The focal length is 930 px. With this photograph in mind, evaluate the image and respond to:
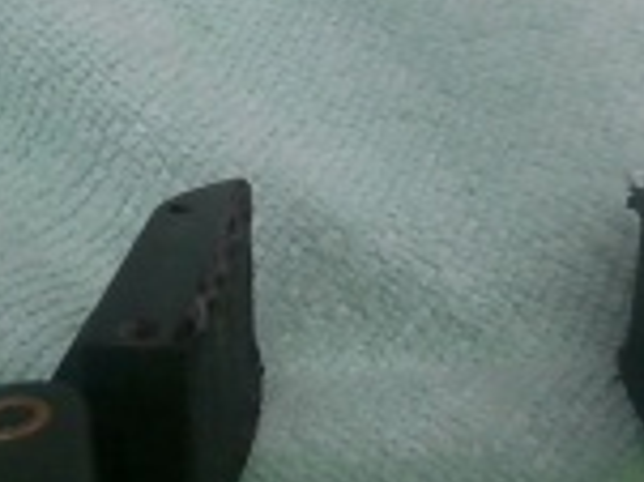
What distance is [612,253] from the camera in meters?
0.098

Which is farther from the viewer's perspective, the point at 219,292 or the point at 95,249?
the point at 95,249

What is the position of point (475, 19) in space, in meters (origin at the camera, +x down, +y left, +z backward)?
(-0.028, -0.019, -0.115)

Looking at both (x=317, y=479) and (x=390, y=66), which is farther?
(x=390, y=66)

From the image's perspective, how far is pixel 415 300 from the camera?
98mm

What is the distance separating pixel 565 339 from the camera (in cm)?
9.5

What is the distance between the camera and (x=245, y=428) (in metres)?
0.088

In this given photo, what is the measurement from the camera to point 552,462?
91 millimetres

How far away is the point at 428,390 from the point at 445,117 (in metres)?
0.032

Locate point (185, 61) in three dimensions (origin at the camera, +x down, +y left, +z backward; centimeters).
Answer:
(-2.3, 1.7, -11.7)

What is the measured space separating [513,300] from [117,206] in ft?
0.147

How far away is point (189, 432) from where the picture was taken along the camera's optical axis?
70 millimetres

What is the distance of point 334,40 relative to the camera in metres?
0.116

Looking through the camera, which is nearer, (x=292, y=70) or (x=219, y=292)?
(x=219, y=292)

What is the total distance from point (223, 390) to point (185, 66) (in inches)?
2.02

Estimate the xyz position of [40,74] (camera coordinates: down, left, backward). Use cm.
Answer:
(-2.1, 3.5, -11.6)

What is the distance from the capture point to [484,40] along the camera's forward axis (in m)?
0.113

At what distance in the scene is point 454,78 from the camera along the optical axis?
11.0cm

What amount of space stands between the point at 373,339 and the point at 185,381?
3.2 centimetres

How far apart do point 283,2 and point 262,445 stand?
0.058m
